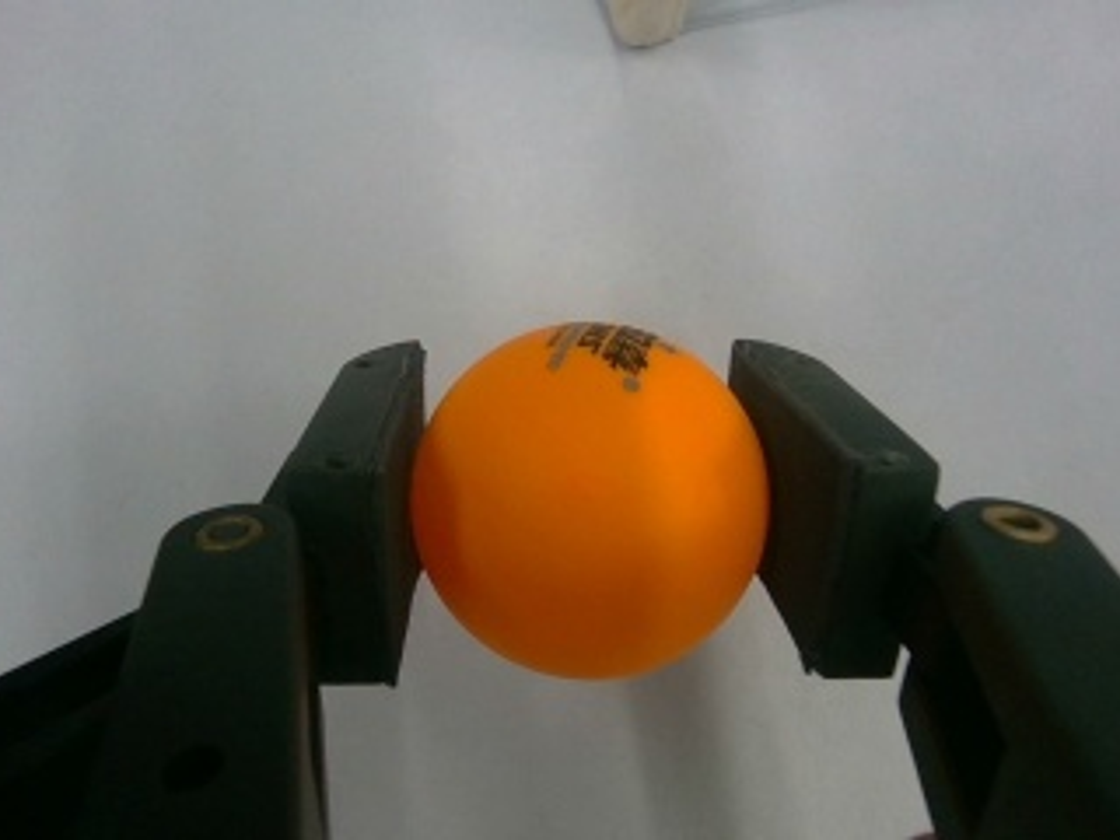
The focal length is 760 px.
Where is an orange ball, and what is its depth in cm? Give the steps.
Position in the image: (593, 498)
Endpoints: (430, 421), (746, 579)
Size in the image = √((746 - 430)² + (579 - 421)²) = 353 px
Physical size ≈ 4.1 cm
Depth = focal length · physical size / size in the image = 760 · 4.1 / 353 = 8.8 cm
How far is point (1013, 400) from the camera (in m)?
0.131
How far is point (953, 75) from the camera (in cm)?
14.2
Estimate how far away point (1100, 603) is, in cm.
6.1
